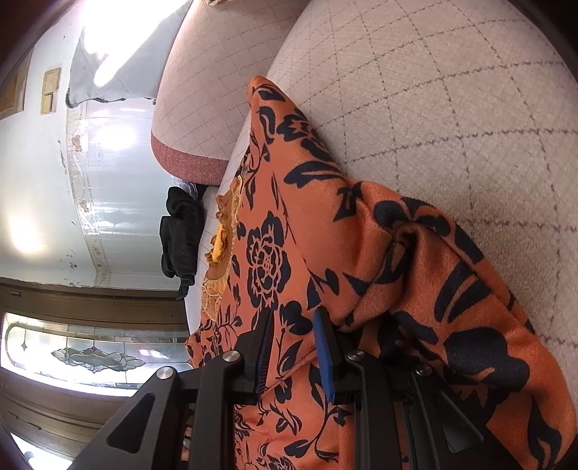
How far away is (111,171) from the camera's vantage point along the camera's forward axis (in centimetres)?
54.3

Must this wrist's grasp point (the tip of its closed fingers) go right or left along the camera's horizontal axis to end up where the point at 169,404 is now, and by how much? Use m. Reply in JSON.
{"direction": "left", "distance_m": 0.041}

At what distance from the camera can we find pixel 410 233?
0.230 ft

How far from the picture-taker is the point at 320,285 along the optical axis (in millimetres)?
103

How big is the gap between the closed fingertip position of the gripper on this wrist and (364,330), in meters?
0.049

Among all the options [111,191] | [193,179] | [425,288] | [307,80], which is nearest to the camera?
[425,288]

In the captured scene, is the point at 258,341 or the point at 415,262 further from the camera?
the point at 258,341

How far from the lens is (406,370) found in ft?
0.223

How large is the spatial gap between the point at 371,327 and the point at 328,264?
0.034 m

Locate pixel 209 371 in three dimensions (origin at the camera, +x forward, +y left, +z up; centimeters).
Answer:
(7.0, 3.1, -4.3)

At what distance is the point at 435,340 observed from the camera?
6.1 cm

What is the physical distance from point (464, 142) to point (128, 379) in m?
1.222

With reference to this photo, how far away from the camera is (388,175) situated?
3.89 inches

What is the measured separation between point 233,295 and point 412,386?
0.705ft

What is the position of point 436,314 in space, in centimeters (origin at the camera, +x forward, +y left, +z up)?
(6.1, -4.8, -2.0)

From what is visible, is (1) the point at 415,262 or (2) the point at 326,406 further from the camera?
(2) the point at 326,406

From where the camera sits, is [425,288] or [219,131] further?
[219,131]

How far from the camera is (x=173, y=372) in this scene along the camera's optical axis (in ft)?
0.216

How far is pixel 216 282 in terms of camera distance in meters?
0.326

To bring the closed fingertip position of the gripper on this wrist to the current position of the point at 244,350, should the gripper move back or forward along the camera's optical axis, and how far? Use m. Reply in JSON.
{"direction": "back", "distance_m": 0.041}

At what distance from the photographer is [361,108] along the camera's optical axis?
0.366 ft

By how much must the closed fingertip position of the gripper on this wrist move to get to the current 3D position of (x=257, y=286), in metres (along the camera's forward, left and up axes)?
(0.064, 0.033, 0.008)

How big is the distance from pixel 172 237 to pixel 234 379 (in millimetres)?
462

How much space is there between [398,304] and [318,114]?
0.149m

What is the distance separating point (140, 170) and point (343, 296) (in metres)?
0.809

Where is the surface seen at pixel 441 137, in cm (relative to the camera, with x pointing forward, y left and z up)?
(7.1, -6.5, 5.1)

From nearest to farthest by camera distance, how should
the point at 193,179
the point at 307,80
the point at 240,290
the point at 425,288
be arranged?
the point at 425,288
the point at 307,80
the point at 240,290
the point at 193,179
